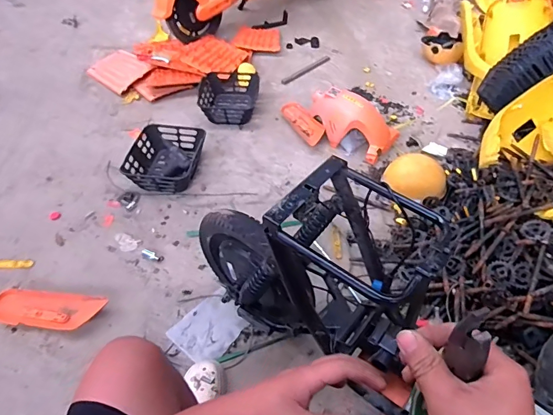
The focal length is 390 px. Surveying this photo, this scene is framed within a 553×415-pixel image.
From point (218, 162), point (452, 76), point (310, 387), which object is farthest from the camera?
point (452, 76)

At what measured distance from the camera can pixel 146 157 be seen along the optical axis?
1753 mm

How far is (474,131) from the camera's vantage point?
198.9cm

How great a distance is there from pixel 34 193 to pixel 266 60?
149.1cm

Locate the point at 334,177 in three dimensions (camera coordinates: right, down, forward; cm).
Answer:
(11.6, -6.0, 77.2)

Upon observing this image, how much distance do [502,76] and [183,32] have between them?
1841mm

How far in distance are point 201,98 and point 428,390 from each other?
193.0cm

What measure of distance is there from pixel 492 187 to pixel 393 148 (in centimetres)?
57.9

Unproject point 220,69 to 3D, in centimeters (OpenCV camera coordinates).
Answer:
(-31.3, -77.6, 225.5)

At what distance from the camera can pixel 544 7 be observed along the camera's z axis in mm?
2064

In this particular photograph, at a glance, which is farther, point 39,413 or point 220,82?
point 220,82

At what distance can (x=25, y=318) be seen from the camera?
1.227 m

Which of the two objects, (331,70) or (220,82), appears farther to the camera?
(331,70)

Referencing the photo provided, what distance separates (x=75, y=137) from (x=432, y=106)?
1869 millimetres

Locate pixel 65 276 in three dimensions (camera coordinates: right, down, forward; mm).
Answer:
(-716, 238, 1381)

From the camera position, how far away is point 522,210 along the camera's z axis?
133.9cm

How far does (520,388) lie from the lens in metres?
0.249

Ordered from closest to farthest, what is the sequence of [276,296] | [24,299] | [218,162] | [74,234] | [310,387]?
[310,387], [276,296], [24,299], [74,234], [218,162]

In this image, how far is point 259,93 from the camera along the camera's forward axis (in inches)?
84.73

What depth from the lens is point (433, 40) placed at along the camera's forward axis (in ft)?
8.208

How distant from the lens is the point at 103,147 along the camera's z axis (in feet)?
6.127

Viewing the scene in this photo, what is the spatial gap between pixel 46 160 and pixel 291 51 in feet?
5.230

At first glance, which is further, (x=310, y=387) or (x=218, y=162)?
(x=218, y=162)
